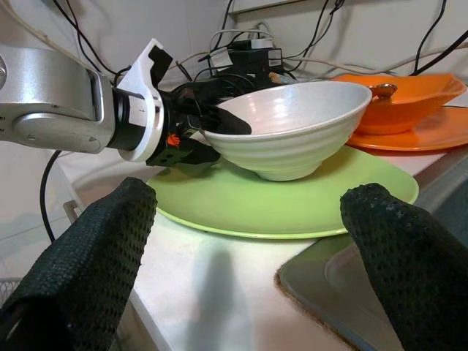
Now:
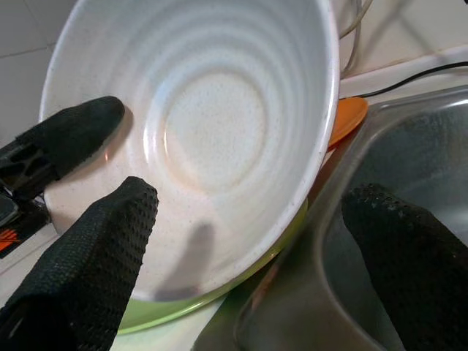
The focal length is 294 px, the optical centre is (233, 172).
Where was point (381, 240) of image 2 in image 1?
on the gripper
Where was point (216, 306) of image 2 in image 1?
[302, 244]
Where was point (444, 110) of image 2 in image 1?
out of view
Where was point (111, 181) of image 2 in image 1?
[261, 91]
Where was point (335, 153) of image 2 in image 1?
[443, 156]
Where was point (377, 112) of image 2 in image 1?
out of view
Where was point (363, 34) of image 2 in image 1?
out of view
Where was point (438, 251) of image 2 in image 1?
on the gripper
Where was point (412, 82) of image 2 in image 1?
out of view
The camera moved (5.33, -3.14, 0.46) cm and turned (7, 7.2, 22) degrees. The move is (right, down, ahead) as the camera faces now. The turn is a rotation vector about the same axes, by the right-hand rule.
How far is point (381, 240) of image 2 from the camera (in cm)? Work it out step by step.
Same point in image 1: it moves with the camera, so can't triangulate
Estimated depth ≈ 8.0 cm
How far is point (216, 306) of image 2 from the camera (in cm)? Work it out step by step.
Same point in image 1: (302, 244)
Lens distortion: small
With the camera's turn undone = (302, 244) rotated by (-7, -7.2, -22) degrees = (295, 255)
Shift in x = 295 - 216 = 79 px
Pixels from centre = 295 - 233 = 62 px
Depth = (focal length × move right - pixels from centre × move ahead) / shift = (294 × 5.33 - 62 × 0.46) / 79 = (1567.02 - 28.52) / 79 = 1538.5 / 79 = 19.5 cm
